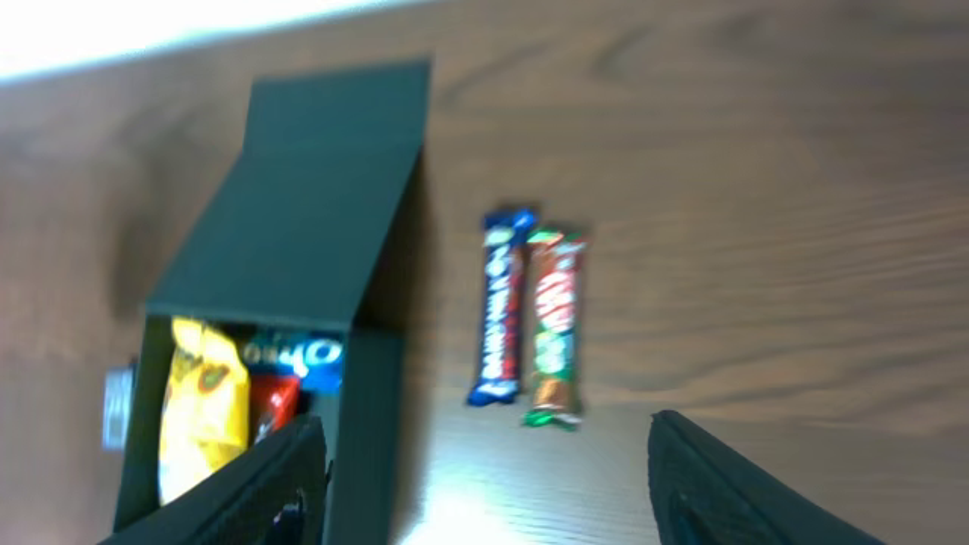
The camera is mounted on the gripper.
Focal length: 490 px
**Question:** If this photo were turned upside down, which would then appear lower in it: the dark blue packet at pixel (495, 386) or the lid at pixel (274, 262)?
**Answer:** the lid

**Question:** Sweeping the dark blue packet at pixel (495, 386) farther from the lid: fingers go on which side of the dark blue packet at pixel (495, 386), right or left, in the camera view?
**Answer:** left

**Question:** Which way should a wrist camera swing, left or right, to re-center its view from the lid to the dark blue packet at pixel (495, 386)?
**Answer:** right

